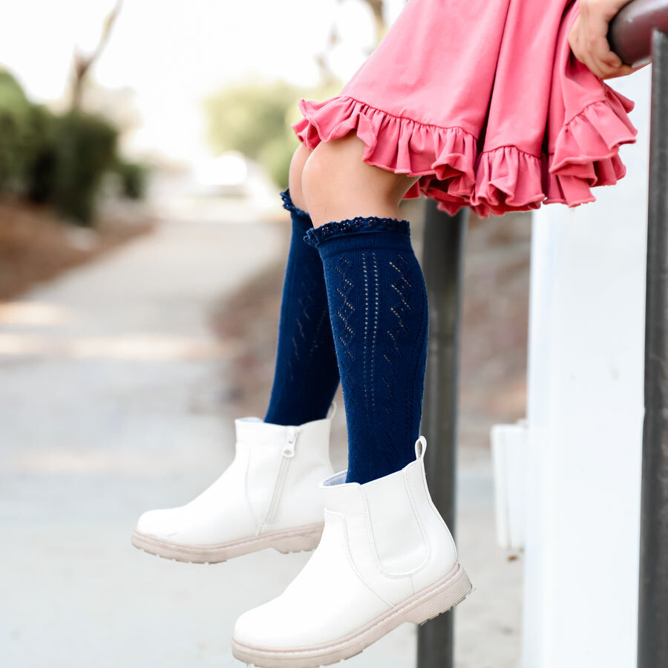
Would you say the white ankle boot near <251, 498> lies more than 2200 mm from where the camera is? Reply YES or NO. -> NO
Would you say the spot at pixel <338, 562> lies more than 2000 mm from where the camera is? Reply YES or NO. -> NO
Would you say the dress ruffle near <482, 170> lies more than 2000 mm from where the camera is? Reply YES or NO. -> NO
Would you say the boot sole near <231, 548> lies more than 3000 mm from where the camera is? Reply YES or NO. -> NO
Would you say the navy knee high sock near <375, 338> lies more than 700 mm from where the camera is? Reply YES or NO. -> YES
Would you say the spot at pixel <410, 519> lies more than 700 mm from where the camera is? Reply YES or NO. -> YES
